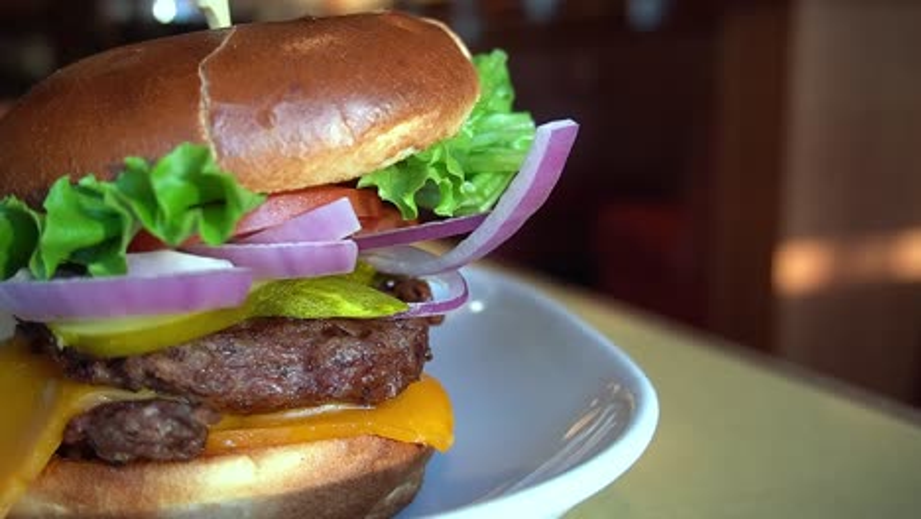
(1) How much is the distance from the red onion ring @ (506, 205) to the orange cheese slice @ (347, 421)?
A) 0.072 m B) 0.045 m C) 0.113 m D) 0.028 m
Solution: A)
